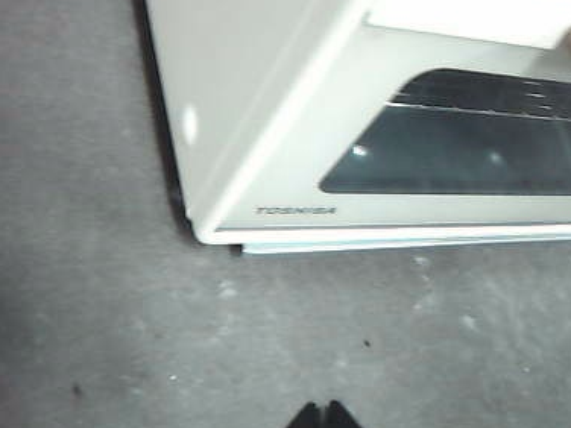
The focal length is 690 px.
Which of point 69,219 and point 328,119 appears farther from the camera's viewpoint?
point 69,219

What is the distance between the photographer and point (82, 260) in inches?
12.72

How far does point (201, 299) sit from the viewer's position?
336 millimetres

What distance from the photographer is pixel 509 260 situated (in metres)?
0.43

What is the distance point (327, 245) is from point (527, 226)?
0.415 ft

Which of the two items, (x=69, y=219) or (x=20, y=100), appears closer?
(x=69, y=219)

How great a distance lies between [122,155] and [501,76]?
19.6 cm

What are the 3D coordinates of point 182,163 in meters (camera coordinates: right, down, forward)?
(-0.048, -0.024, 0.329)

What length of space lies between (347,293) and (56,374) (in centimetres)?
15.3

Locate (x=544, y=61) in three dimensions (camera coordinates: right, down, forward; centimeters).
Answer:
(9.0, -5.3, 23.9)

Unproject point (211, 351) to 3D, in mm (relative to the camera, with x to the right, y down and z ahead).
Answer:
(-35, 65, 325)

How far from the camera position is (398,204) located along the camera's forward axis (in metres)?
0.34

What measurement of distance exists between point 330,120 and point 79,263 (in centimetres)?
14.3

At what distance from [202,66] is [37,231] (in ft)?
0.35

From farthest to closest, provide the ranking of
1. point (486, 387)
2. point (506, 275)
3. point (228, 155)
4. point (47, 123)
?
1. point (506, 275)
2. point (486, 387)
3. point (47, 123)
4. point (228, 155)

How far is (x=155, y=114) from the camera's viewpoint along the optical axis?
1.249 ft

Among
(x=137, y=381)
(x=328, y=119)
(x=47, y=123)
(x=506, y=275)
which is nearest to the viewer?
(x=328, y=119)

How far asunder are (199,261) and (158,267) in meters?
0.02

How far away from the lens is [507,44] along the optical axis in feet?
0.74

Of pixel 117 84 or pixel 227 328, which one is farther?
pixel 117 84

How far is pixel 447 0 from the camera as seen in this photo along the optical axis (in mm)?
197

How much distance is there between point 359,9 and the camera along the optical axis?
0.20m

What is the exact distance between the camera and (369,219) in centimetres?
34.3
